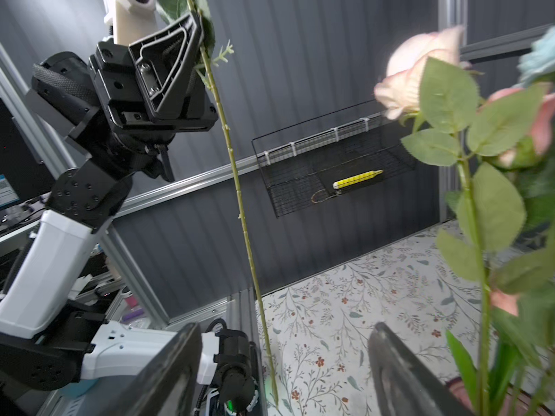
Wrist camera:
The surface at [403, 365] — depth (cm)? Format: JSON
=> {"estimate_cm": 7.1}
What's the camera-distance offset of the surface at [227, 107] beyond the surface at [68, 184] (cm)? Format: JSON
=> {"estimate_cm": 30.7}
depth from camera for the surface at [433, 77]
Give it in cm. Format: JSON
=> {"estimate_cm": 18.2}
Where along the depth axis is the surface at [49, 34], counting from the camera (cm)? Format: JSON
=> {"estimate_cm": 47.6}
